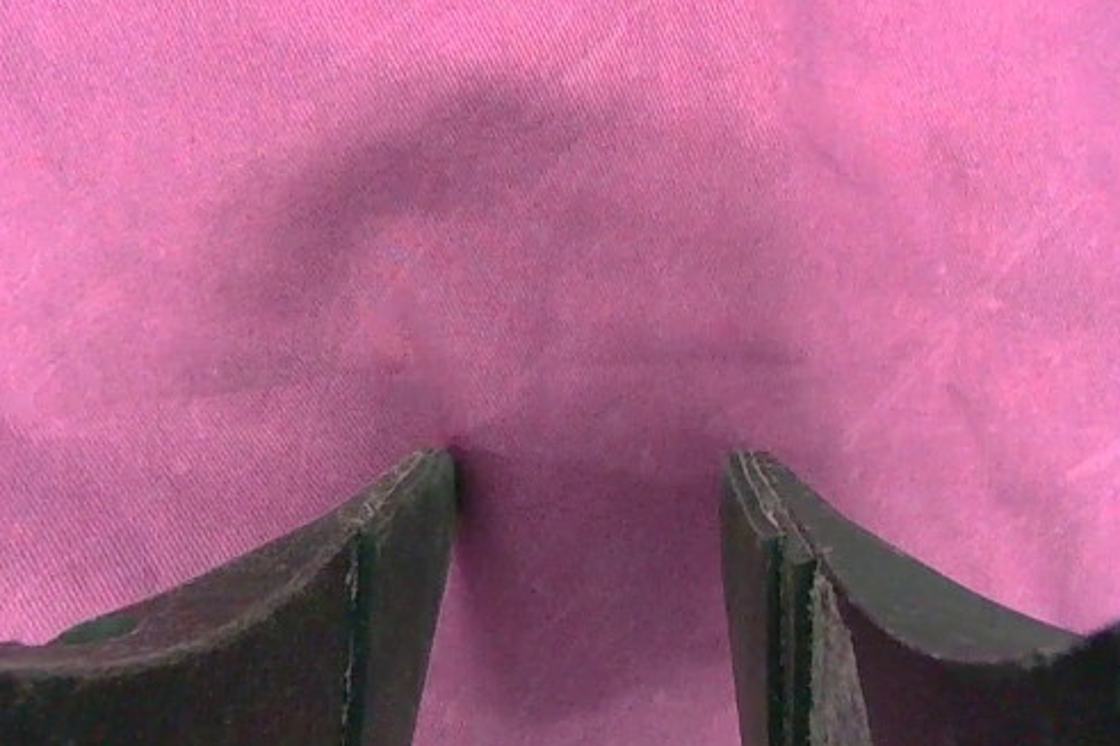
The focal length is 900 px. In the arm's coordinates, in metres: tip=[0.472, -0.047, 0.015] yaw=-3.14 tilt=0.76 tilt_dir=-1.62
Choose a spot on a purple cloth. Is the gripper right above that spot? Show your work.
Purple cloth: at (909, 151)
Going straight down, the gripper lands at: (584, 465)
Gap right in the image ≈ 0.053 m
Gap up in the image ≈ 0.052 m
Image right, in the arm's axes = (cos(yaw), sin(yaw)) = (cos(-3.14), sin(-3.14)) = (-1.000, -0.002)
Image up, in the arm's axes = (-sin(yaw), cos(yaw)) = (0.002, -1.000)
Move = gap right × image right + gap up × image up = 0.053 × (-1.000, -0.002) + 0.052 × (0.002, -1.000) = (-0.053, -0.052) m
Target = tip + move = (0.472, -0.047) + (-0.053, -0.052) = (0.419, -0.099) m
Length of the move = √((-0.053)² + (-0.052)²) = 0.074 m
Lined up (within 0.02 m)? 0.074 ≥ 0.02, so no
